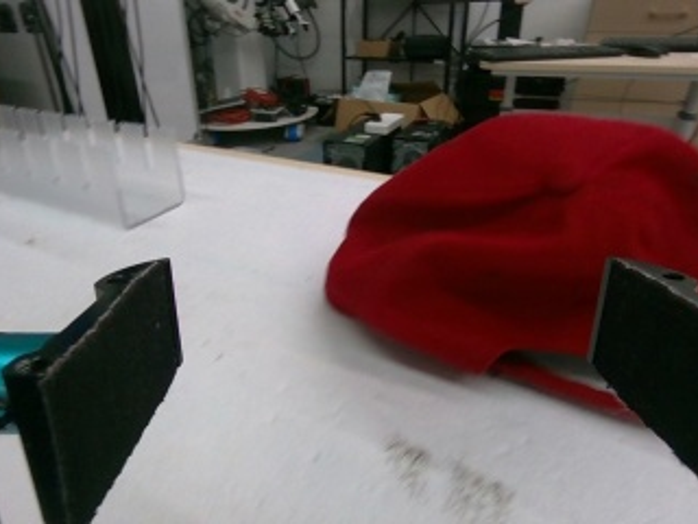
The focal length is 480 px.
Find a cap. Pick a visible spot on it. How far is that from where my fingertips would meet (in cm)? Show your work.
Where the fingertips would meet: at (370, 289), depth: about 11.2 cm
Cap: at (546, 234), depth: about 19.6 cm
Ahead = object depth - fingertip depth = 19.6 - 11.2 = 8.4 cm
Right of the fingertips: about 8.0 cm
Down from the fingertips: about -1.8 cm
Straight-line distance = sqrt(ahead^2 + right^2 + down^2) = sqrt(8.4^2 + 8.0^2 + (-1.8)^2) = 11.7 cm
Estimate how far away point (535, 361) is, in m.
0.234
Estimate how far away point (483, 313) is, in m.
0.213
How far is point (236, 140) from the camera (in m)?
2.982
